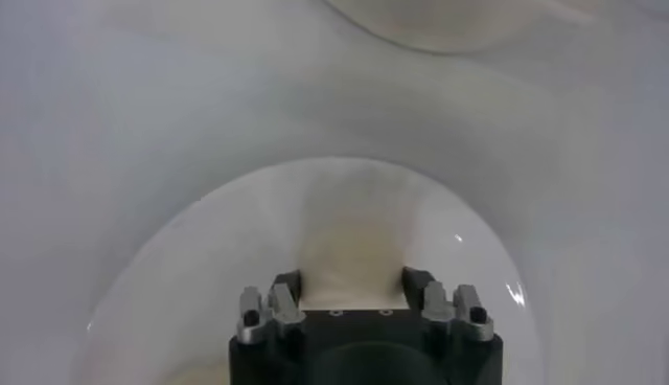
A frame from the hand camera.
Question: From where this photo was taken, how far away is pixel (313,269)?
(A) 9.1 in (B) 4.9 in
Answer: A

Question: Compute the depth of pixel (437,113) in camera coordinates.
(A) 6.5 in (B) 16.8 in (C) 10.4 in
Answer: C

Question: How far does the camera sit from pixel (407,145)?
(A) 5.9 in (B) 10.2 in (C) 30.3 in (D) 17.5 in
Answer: B

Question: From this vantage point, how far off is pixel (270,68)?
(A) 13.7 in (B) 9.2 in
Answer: B

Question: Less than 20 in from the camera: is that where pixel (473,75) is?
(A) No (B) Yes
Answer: B

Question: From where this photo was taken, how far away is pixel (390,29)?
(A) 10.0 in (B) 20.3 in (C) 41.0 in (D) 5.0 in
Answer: A

